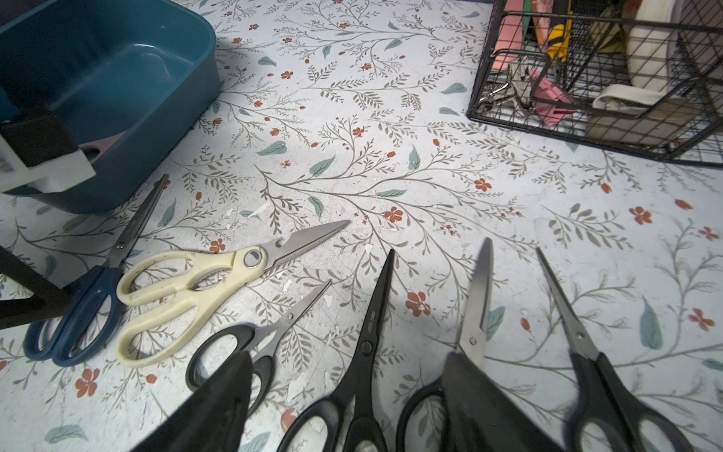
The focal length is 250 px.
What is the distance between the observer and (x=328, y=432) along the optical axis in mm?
160

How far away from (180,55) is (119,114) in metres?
0.106

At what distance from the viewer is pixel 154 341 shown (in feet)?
0.651

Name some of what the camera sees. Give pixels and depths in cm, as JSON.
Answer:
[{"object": "cream-handled shears", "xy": [187, 281], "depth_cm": 21.7}]

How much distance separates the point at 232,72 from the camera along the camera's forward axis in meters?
0.356

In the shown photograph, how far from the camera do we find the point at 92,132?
0.972 ft

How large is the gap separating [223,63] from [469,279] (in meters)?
0.415

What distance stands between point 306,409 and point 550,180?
0.276 meters

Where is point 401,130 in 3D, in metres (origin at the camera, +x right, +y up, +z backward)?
(0.057, 0.094, -0.284)

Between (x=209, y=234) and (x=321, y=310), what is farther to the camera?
(x=209, y=234)

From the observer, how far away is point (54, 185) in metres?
0.172

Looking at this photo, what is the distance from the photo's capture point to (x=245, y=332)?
0.628ft

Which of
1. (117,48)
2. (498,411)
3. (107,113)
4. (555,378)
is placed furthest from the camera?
(117,48)

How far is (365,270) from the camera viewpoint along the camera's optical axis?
21.4 centimetres

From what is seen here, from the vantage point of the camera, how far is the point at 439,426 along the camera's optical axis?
0.163 meters

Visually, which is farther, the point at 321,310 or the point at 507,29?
the point at 507,29

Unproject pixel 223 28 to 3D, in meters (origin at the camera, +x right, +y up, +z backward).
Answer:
(-0.209, 0.294, -0.414)

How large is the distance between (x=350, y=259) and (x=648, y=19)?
12.26 inches
